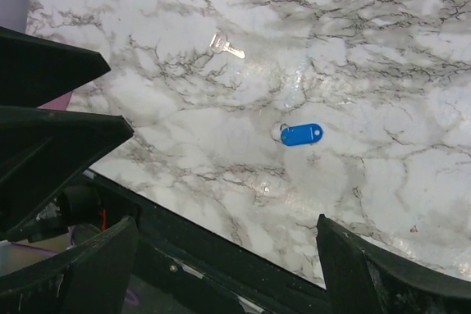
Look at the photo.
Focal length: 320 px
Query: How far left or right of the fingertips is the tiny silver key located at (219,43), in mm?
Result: left: 17 millimetres
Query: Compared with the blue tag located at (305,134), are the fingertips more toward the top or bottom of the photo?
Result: bottom
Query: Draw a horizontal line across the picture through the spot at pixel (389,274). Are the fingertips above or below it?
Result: above
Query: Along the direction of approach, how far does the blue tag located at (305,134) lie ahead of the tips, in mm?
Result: 204 millimetres
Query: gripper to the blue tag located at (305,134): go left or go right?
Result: right
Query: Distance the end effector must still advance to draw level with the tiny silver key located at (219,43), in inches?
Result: 12.7 inches
